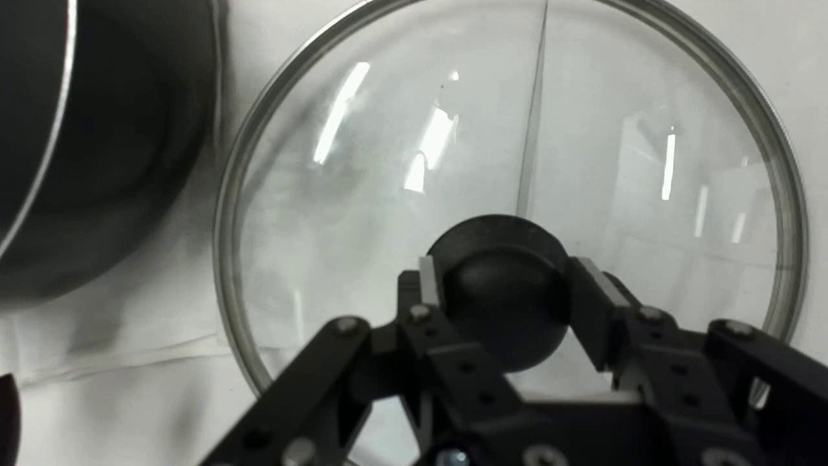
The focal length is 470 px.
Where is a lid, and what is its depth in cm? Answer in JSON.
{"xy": [567, 114], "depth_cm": 21.5}
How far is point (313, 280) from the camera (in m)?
0.237
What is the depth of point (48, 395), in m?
0.267
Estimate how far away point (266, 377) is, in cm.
22.3
